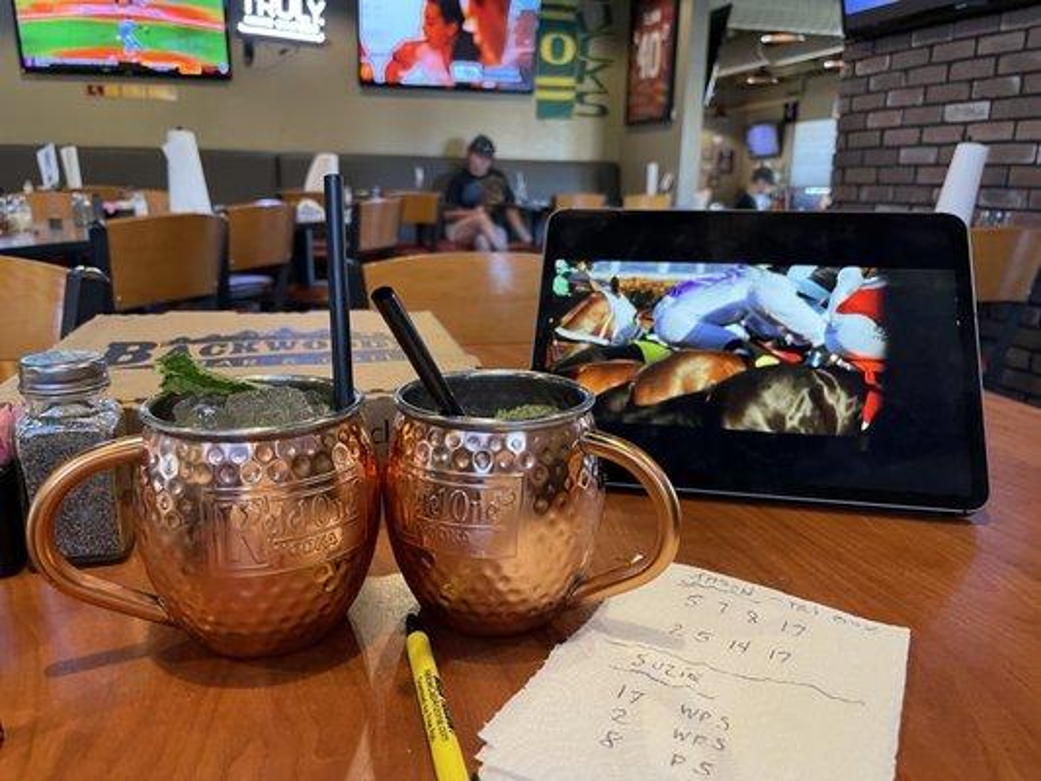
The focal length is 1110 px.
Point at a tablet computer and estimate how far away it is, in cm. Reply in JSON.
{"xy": [776, 348], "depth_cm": 59.4}
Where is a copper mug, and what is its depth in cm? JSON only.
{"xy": [235, 526], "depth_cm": 40.4}
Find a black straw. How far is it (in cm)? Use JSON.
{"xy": [338, 295], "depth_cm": 43.6}
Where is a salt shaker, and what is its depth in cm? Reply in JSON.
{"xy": [67, 436], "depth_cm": 49.6}
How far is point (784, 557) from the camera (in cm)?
53.0
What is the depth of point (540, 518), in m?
0.425
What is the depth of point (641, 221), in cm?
61.5
